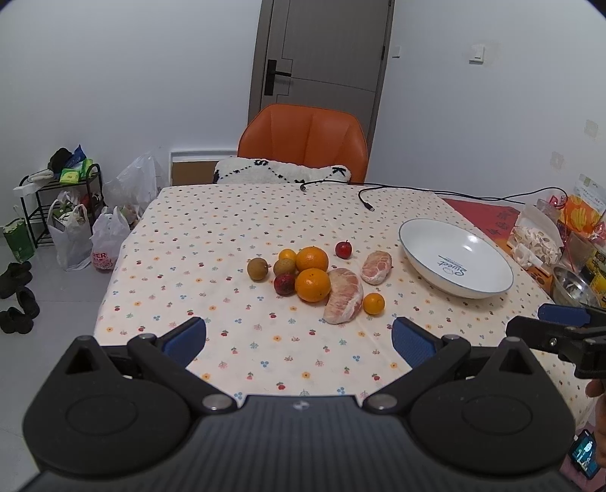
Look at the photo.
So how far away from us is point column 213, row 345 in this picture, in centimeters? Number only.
25.4

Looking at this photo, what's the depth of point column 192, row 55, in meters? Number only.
1.293

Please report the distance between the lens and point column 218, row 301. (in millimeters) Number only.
305

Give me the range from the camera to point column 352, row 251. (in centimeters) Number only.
43.1

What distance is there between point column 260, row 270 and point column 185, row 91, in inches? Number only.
63.5

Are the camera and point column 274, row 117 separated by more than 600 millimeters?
Yes.

